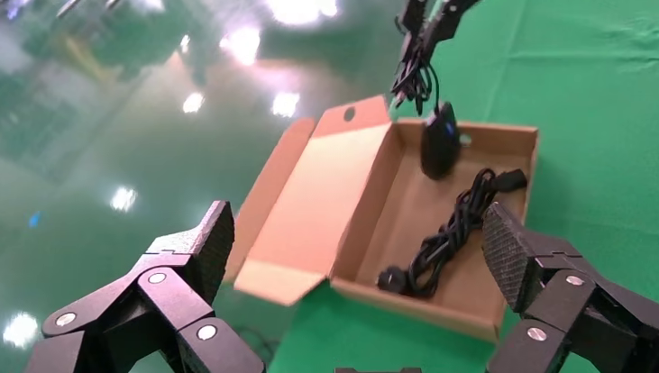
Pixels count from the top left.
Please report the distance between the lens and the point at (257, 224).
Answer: 58.2cm
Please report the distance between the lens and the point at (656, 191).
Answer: 41.0cm
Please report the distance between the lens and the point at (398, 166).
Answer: 54.5cm
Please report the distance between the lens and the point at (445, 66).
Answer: 62.6cm
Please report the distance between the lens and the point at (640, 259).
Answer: 38.2cm
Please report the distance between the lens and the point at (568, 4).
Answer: 60.2cm
